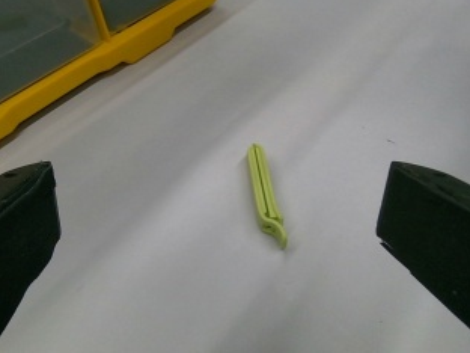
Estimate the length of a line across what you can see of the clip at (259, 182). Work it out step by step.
True size ≈ 6.0 cm
Endpoints: (250, 146), (276, 242)
Apparent size = √((276 − 250)² + (242 − 146)²) = 99 px
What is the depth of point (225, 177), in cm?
20.5
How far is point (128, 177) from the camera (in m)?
0.214
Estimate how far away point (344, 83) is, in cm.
24.7
